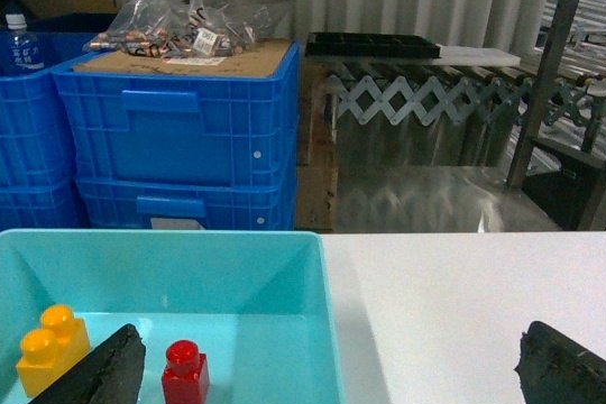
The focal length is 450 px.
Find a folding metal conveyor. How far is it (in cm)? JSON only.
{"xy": [423, 97], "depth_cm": 150.3}
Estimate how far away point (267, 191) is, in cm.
65.2
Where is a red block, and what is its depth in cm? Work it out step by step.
Pixel: (185, 376)
Endpoints: (163, 375), (208, 375)
Size in the image = 208 - 163 = 45 px
Actual size ≈ 3.7 cm
Depth = focal length · actual size / size in the image = 450 · 3.7 / 45 = 37.0 cm
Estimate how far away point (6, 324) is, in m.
0.429
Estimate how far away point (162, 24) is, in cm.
77.8
